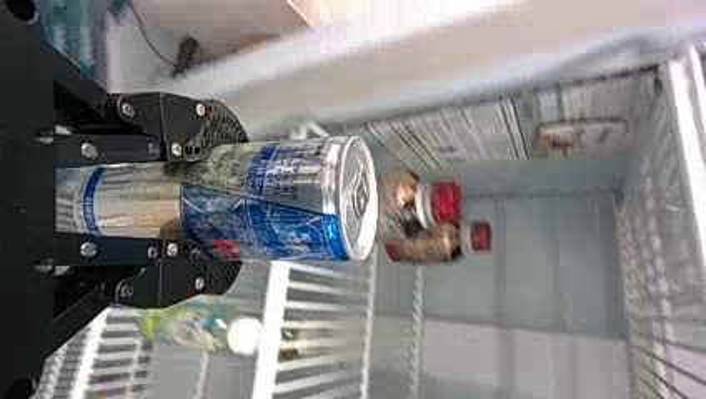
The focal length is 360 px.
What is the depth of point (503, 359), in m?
0.502
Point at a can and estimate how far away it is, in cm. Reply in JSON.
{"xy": [275, 200], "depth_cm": 13.4}
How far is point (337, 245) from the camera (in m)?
0.132
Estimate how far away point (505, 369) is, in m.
0.498
